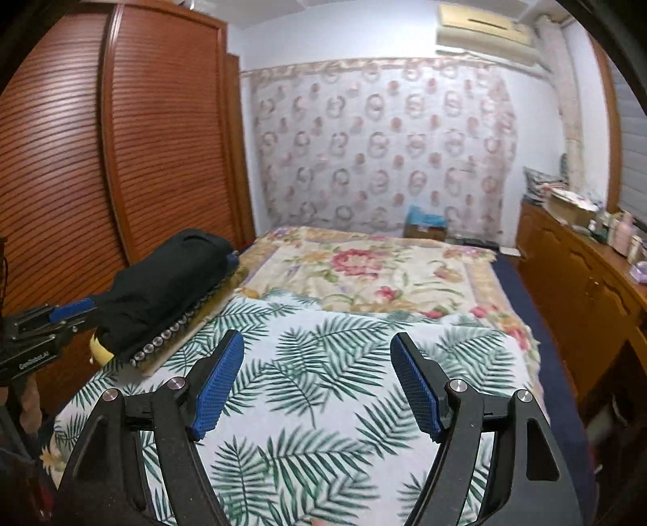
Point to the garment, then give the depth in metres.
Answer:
(170, 287), 0.324 metres

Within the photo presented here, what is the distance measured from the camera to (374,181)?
1.912 metres

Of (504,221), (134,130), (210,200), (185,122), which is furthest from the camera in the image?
(504,221)

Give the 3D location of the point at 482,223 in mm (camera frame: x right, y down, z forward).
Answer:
(1349, -369, 1695)

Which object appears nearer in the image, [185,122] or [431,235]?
[185,122]

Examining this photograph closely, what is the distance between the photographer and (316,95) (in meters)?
1.694

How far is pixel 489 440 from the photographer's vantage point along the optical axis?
0.187 m

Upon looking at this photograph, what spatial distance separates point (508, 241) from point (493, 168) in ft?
2.122

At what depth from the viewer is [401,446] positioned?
21.2cm

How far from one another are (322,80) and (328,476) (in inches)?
88.94

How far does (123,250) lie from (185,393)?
0.958 meters

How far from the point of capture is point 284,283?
104.3cm

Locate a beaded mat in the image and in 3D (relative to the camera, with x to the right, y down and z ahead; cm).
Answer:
(189,319), at (-21.4, 8.5, 37.5)

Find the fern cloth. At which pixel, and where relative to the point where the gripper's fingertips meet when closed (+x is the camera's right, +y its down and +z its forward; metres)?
[323, 364], offset (0.008, 0.099, 0.206)

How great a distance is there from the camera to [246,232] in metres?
1.467

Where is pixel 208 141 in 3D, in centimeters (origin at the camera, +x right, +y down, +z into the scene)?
(-54.2, -62.9, 103.7)

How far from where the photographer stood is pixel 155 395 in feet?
0.206

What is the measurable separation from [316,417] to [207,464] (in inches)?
5.69

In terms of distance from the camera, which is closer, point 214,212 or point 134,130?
point 134,130

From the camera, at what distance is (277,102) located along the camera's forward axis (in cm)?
180.5
